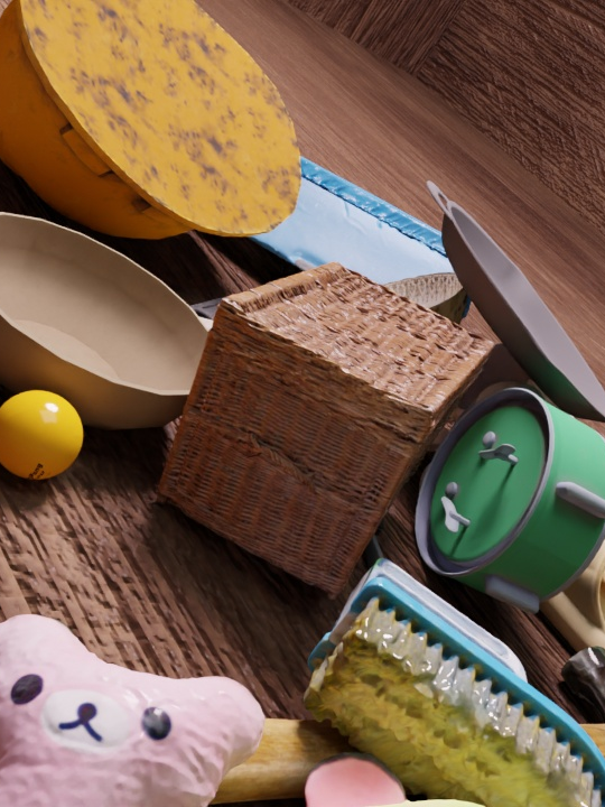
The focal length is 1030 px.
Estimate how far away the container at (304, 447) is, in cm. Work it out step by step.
Opposite edges: (381, 284), (238, 546)
Physical size ≈ 16.4 cm
Apparent size = √((381 − 238)² + (546 − 284)²) = 298 px
Depth = focal length × physical size ÷ apparent size = 1030 × 16.4 ÷ 298 = 56.7 cm
